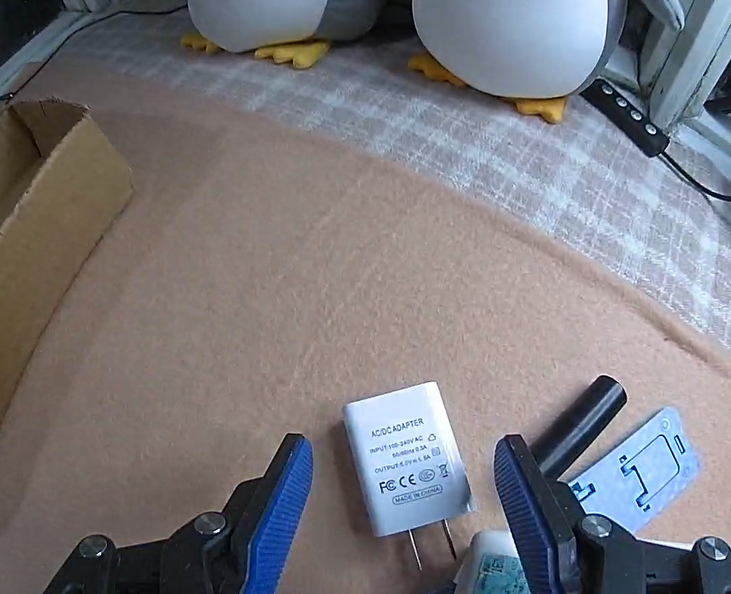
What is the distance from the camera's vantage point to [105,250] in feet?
0.675

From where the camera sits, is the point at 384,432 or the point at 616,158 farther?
the point at 616,158

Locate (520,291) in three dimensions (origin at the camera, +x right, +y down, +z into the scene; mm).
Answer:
(68, -3, 175)

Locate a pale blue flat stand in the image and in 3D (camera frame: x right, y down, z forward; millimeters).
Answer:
[644,467], at (112, 67, 131)

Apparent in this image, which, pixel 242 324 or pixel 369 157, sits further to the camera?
pixel 369 157

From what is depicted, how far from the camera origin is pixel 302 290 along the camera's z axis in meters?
0.183

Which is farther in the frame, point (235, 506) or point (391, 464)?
point (391, 464)

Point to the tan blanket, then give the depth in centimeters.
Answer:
(277, 272), 18.8 centimeters

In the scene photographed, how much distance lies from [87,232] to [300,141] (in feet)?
0.428

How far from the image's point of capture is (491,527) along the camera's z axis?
0.134 m

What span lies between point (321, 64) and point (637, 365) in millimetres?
271

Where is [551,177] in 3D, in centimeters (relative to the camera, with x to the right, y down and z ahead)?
(10.0, -6.8, 20.6)

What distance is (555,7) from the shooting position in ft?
0.516

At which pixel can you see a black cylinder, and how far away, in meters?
[579, 425], 0.135 meters

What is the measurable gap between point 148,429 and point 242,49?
0.271 metres

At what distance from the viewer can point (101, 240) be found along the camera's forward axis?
0.209 m

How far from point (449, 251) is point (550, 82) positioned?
12.3 centimetres

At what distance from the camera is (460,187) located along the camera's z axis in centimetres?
20.6

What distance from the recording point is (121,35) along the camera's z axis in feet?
1.165

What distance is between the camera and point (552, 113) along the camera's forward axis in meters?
0.220

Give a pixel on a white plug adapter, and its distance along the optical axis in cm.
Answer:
(405, 467), 12.7 cm
